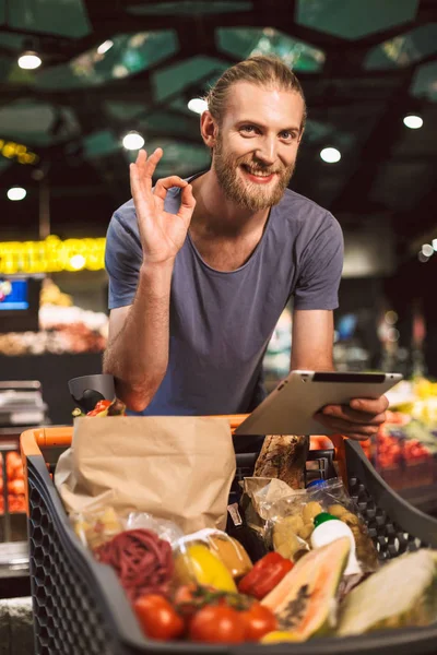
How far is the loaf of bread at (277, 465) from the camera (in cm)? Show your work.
Edge pixels: (255, 464), (306, 463)
Real span ≈ 8.3 cm
Span in the image = sqrt((306 - 255)^2 + (464 - 463)^2) = 51 px
Focal length ≈ 780 px
Distance from the camera = focal length * real span / span in the image = 780 * 8.3 / 51 = 126.9 cm
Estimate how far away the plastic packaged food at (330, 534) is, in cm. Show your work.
Edge pixels: (312, 530), (361, 572)
Real span ≈ 8.9 cm
Span in the image = sqrt((361 - 312)^2 + (572 - 530)^2) = 65 px
Distance from the camera = focal length * real span / span in the image = 780 * 8.9 / 65 = 106.8 cm
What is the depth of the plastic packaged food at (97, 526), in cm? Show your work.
Edge pixels: (78, 537), (115, 512)
Real span ≈ 5.6 cm
Span in the image = sqrt((115 - 78)^2 + (537 - 512)^2) = 45 px
Distance from the camera = focal length * real span / span in the image = 780 * 5.6 / 45 = 97.1 cm
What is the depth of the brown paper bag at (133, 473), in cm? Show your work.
Edge pixels: (54, 473), (234, 475)
Real span ≈ 23.8 cm
Span in the image = sqrt((234 - 54)^2 + (475 - 473)^2) = 180 px
Distance from the camera = focal length * real span / span in the image = 780 * 23.8 / 180 = 103.1 cm
